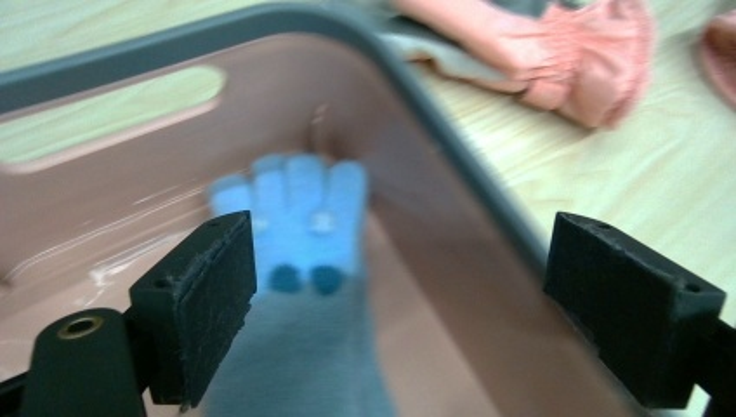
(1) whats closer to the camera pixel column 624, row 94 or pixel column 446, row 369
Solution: pixel column 446, row 369
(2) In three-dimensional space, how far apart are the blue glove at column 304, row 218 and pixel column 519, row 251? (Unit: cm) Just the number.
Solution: 9.2
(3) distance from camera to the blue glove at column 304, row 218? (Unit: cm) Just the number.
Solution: 17.0
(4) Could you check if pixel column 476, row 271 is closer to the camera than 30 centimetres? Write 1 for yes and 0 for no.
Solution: 1
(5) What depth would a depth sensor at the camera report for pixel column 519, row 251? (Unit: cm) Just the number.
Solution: 11.8
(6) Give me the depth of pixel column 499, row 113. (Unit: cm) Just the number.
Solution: 24.8
